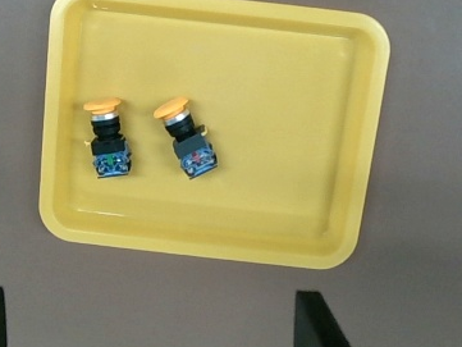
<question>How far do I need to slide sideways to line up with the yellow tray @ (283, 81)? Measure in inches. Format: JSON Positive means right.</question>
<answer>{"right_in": 4.4}</answer>
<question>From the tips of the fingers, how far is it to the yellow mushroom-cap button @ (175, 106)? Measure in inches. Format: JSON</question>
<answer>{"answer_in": 13.2}</answer>
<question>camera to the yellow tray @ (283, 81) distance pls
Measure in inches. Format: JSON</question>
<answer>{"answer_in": 20.3}</answer>
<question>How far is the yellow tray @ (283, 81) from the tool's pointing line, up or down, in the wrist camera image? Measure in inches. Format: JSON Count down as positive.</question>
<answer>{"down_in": -2.4}</answer>
